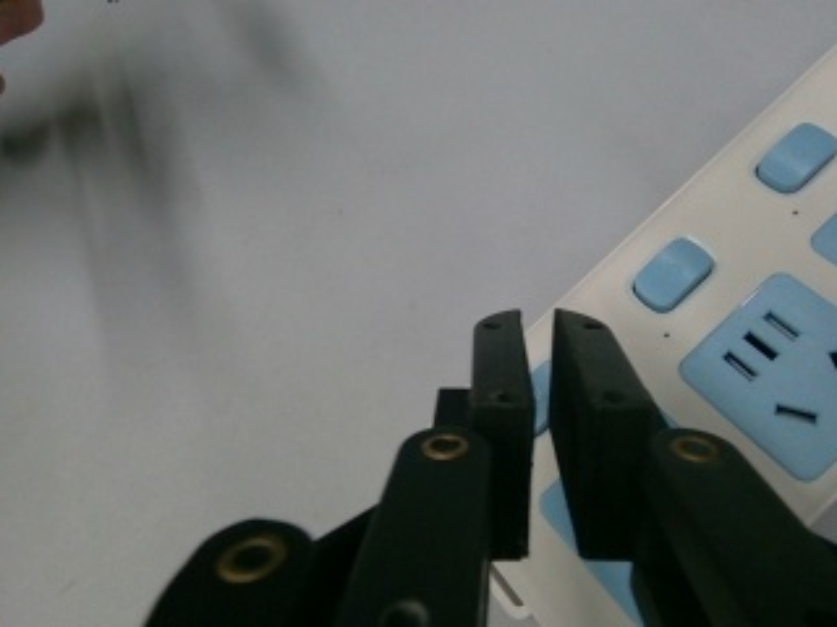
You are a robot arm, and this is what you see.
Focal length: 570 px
Q: Moving the blue switch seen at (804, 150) the greatest distance sideways to touch a side border, which border, right or left, would it touch?
A: left
Q: If the blue switch were pushed directly away from the centre of the photo, which way would it move in the image, right or left?
A: right
